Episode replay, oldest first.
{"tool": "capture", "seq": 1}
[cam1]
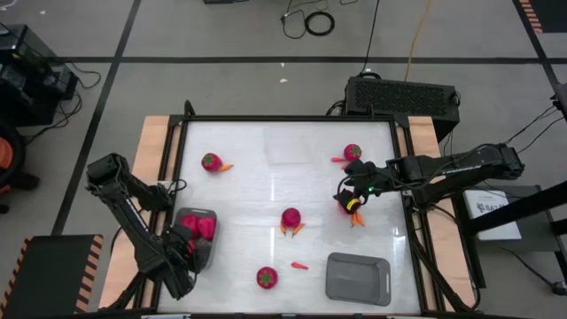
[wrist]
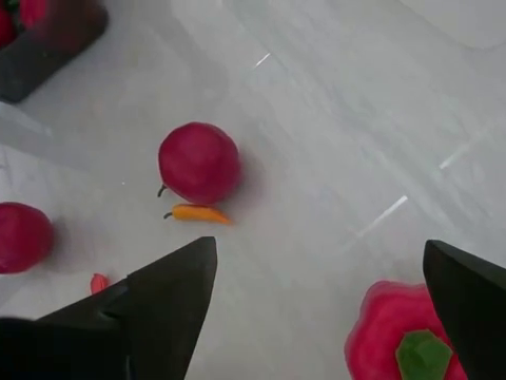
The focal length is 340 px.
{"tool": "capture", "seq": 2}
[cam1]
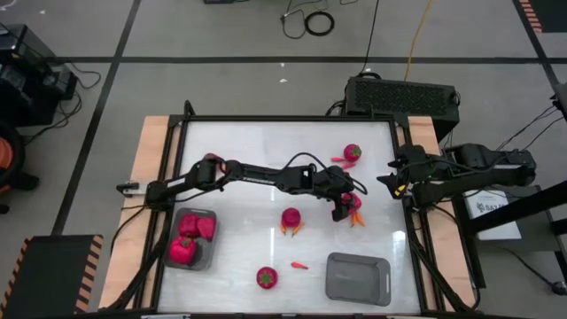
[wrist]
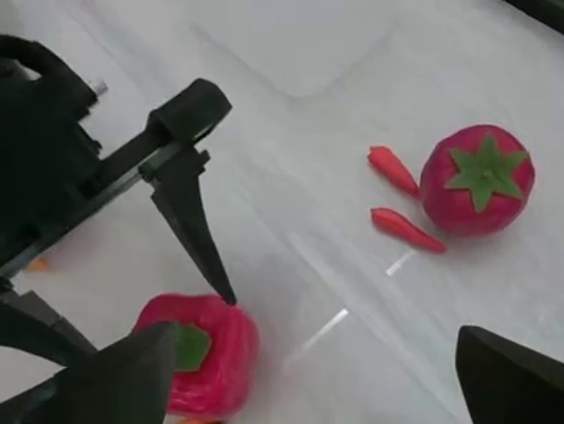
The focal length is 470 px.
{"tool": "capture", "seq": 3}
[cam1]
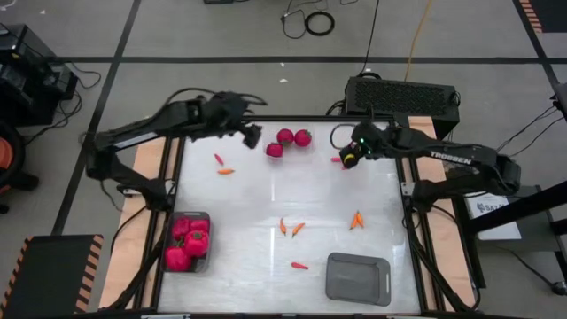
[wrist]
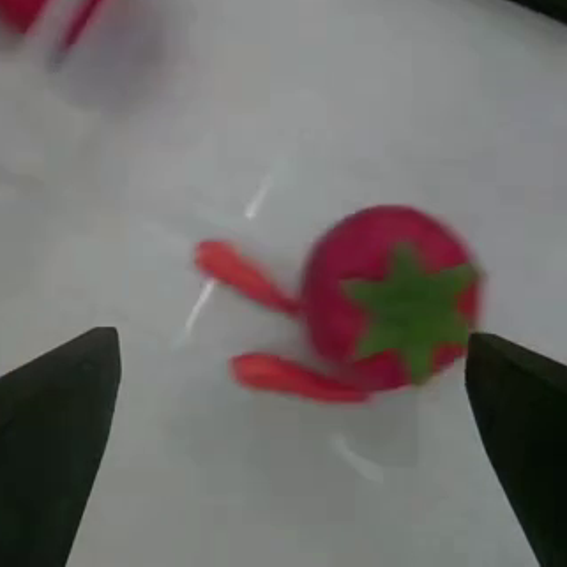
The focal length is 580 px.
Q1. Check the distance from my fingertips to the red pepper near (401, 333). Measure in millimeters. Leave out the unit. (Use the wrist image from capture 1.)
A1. 99

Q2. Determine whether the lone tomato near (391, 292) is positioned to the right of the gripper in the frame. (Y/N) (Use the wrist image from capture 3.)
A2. Y

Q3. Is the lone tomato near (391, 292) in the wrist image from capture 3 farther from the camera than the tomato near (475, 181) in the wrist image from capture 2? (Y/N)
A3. N

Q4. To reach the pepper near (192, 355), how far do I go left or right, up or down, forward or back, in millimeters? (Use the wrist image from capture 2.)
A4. left 57, then down 81, then forward 121

